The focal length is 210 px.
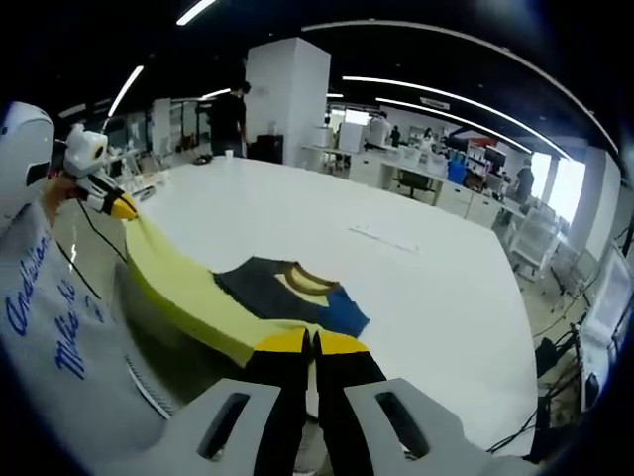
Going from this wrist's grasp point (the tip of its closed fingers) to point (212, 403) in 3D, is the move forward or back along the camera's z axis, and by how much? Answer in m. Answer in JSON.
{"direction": "back", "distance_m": 0.081}

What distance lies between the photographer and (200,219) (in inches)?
27.98

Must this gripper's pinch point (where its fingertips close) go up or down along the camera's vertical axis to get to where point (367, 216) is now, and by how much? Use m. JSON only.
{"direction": "up", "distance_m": 0.150}

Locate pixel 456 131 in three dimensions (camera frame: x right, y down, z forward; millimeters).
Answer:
(4186, -3160, 4489)

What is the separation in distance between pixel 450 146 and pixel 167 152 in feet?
26.521

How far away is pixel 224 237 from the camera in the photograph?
627 millimetres

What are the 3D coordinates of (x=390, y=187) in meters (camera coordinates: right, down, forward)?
(1.292, -0.856, 3.261)

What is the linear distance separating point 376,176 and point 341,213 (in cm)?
184.1

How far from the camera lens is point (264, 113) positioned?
2814mm

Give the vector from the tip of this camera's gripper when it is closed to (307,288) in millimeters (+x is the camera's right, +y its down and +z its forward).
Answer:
(-24, 56, 344)

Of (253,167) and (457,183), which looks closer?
(253,167)

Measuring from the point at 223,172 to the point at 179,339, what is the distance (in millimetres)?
1236

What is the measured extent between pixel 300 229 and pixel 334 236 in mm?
115

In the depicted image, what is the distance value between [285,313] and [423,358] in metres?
0.294

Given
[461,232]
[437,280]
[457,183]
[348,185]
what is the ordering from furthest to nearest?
[457,183]
[348,185]
[461,232]
[437,280]

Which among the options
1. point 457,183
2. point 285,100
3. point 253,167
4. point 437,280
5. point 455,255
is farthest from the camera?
point 285,100

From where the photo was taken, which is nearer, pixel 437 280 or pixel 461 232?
pixel 437 280

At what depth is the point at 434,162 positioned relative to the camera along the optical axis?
2.087 m

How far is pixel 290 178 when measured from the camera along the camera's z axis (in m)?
1.216

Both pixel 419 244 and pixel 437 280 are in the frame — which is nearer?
pixel 437 280

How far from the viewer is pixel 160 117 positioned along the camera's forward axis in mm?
4097

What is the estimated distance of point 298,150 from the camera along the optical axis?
306.2 centimetres

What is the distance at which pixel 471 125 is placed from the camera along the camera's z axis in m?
4.284

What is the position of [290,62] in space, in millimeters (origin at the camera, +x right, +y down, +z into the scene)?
(-325, -2564, 2245)

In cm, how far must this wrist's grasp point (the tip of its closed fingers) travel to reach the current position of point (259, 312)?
31.0

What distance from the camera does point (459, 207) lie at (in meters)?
1.983

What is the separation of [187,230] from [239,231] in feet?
0.639
